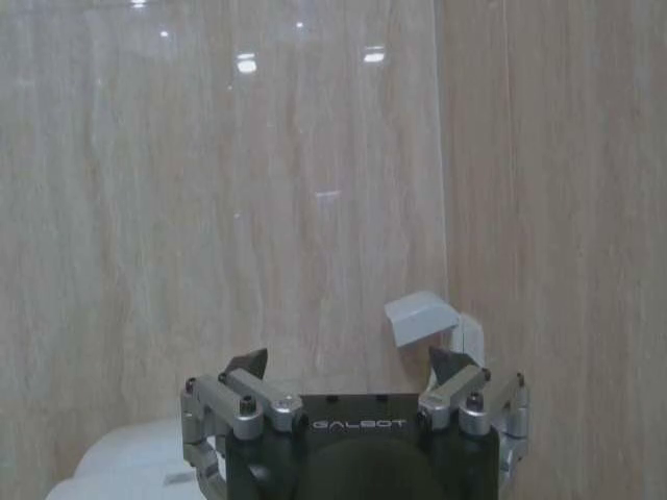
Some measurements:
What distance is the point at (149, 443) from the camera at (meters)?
Around 0.550 m.
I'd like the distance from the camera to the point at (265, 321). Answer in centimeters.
It's about 69.8 cm away.
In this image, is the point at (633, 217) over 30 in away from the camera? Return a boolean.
False
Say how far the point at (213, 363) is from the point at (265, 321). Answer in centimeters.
Just about 12.5 cm.
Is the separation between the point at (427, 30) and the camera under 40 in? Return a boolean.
True
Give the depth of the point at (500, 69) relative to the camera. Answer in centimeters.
48.2 cm.
